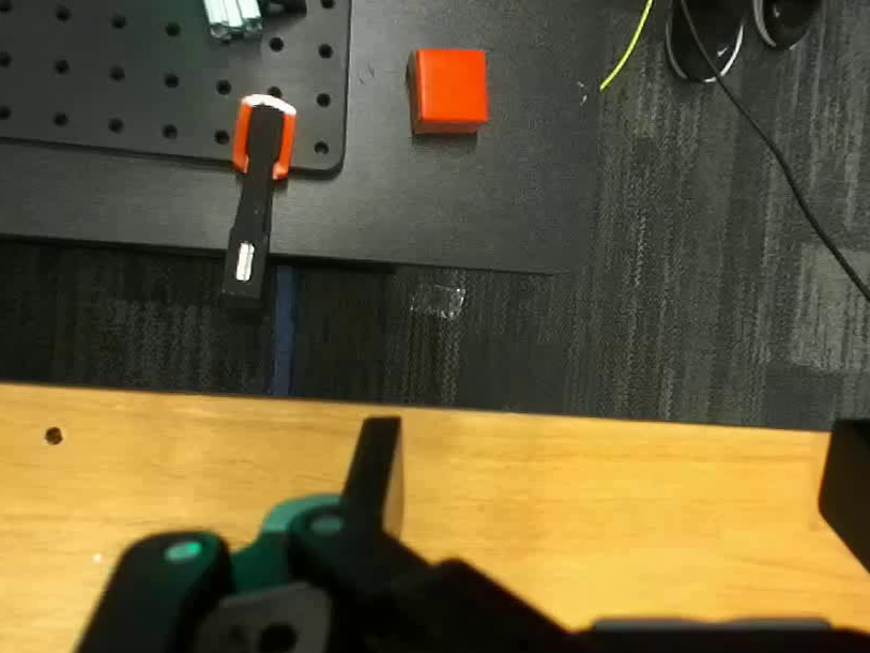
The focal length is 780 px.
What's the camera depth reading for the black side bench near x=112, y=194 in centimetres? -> Approx. 41.0 centimetres
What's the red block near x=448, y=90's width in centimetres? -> Approx. 4.3 centimetres
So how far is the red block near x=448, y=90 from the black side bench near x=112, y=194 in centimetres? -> Approx. 18.6 centimetres
